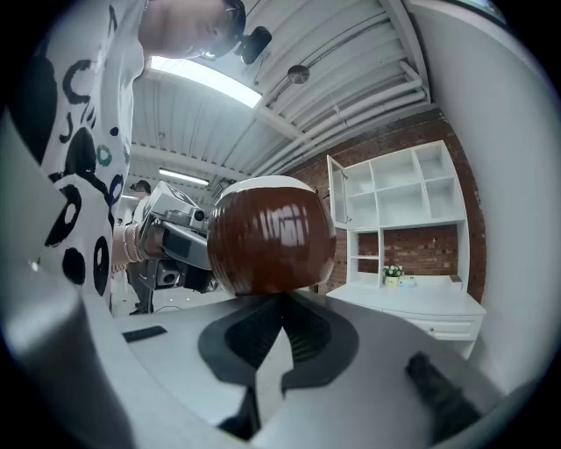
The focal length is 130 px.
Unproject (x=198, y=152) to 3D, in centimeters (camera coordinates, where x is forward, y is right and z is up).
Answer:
(240.8, -182.2, 156.3)

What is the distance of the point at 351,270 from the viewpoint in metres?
1.13

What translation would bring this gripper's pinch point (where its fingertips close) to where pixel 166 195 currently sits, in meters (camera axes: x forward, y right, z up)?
(0.042, -0.154, 0.093)

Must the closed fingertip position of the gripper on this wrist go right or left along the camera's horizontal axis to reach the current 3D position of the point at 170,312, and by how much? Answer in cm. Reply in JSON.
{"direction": "left", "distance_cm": 5.2}

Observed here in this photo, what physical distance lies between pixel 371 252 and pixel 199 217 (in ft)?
5.00

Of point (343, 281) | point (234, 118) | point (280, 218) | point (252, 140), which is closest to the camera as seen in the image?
point (280, 218)

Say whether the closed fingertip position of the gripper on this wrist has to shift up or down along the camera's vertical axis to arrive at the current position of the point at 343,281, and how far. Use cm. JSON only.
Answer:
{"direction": "down", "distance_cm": 64.9}

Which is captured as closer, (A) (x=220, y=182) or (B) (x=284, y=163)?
(B) (x=284, y=163)

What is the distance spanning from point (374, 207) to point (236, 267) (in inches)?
59.60

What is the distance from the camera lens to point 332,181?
1.07 metres

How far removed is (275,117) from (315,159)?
2.906 ft

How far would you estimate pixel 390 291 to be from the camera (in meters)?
0.80

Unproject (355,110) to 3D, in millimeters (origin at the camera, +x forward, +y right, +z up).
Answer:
(1074, 805, 1246)

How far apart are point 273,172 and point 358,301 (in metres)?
2.50

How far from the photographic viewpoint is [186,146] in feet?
7.19

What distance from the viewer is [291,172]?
2.43 metres

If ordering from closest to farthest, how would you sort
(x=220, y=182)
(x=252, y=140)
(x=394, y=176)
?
(x=394, y=176), (x=252, y=140), (x=220, y=182)

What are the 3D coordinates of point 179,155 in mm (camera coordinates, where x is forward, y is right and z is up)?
(2372, -2337, 1548)

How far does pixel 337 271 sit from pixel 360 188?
1032 mm

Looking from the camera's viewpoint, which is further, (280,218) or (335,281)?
(335,281)

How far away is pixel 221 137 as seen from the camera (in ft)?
6.75

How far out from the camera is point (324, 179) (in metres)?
1.83

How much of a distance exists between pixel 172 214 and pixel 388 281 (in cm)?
142.9

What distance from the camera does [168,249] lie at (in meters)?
0.12

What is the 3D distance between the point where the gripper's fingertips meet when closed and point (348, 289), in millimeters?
1139

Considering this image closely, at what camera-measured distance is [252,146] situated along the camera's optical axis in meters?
2.36

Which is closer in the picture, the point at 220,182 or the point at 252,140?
the point at 252,140
